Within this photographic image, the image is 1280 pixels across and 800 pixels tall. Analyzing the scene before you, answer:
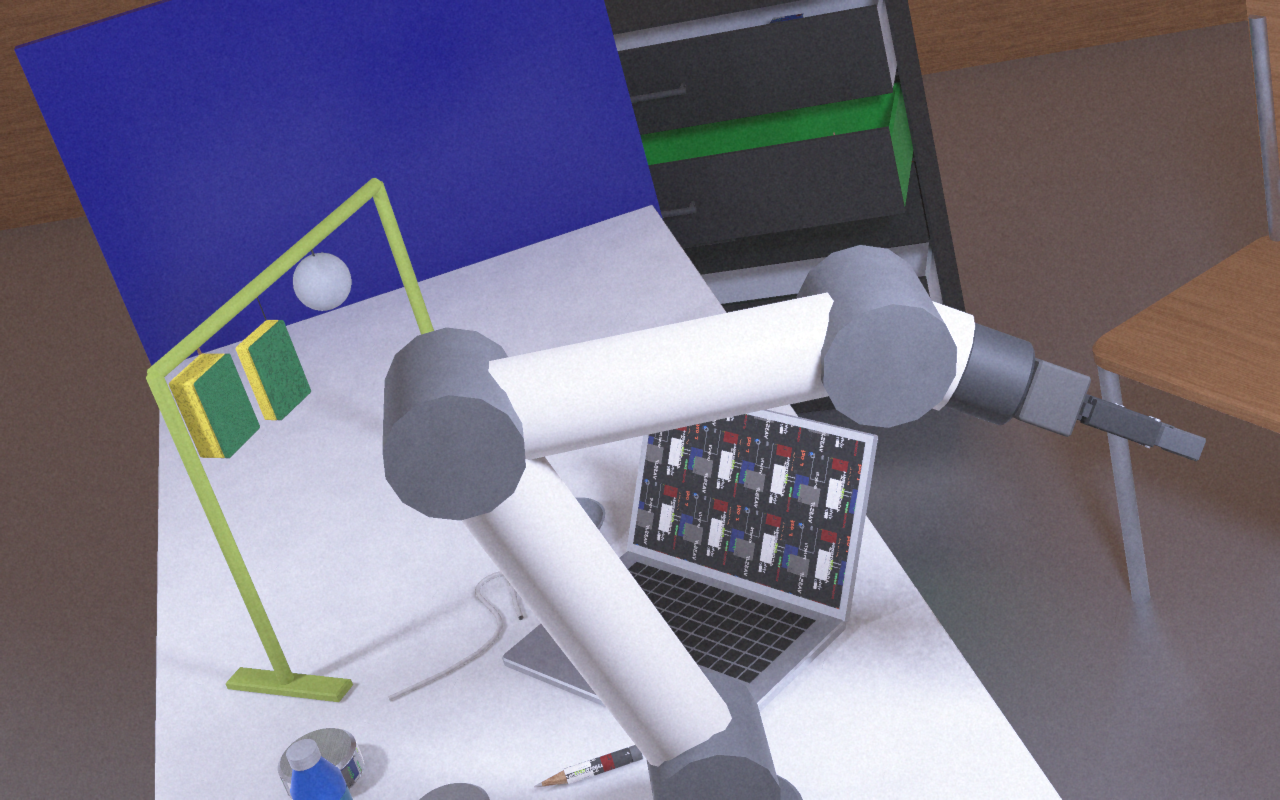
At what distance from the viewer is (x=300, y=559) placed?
232.4 centimetres

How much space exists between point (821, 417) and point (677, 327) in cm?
217.1

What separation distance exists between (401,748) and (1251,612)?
146.0 centimetres

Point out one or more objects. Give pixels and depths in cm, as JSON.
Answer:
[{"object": "sponge", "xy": [273, 369], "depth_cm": 201.6}]

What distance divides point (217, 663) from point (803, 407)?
5.561ft

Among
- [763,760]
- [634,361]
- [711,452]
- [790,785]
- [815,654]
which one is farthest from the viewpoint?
[711,452]

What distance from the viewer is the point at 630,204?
3.013 meters

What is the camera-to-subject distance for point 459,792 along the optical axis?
5.889 feet

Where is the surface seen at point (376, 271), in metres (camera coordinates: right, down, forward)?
(-0.424, -0.207, 2.964)

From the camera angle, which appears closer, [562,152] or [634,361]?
[634,361]

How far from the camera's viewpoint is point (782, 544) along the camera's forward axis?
1974 mm

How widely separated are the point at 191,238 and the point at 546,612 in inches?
61.58

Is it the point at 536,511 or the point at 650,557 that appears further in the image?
the point at 650,557

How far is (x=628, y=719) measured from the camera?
1.562 meters

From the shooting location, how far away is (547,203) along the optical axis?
2980 millimetres

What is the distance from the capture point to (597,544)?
1.500 meters

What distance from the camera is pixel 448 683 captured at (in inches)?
79.35

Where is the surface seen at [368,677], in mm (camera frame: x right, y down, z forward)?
(-304, 311, 2063)
